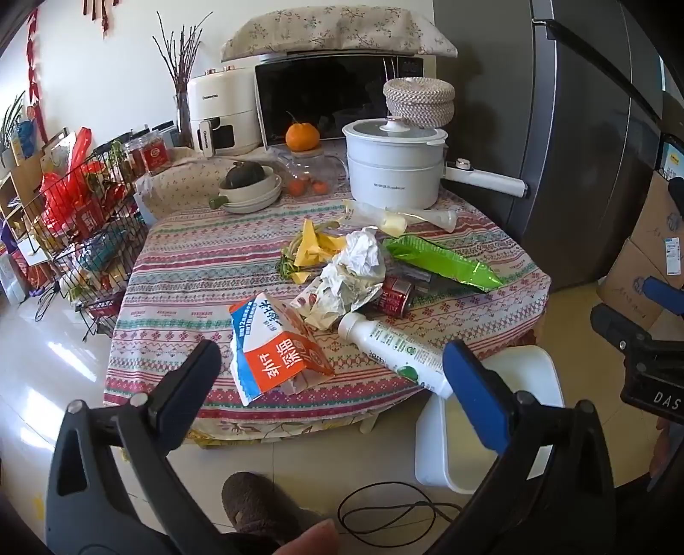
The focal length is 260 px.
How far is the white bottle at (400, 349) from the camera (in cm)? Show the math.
Actual span: about 4.3 cm
Opposite edges: (389, 369), (408, 335)
Apparent span = sqrt((408 - 389)^2 + (369 - 335)^2) = 39 px
Depth = focal length * actual span / apparent span = 260 * 4.3 / 39 = 28.7 cm
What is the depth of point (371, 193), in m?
0.53
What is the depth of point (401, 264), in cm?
38.4
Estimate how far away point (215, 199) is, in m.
0.55
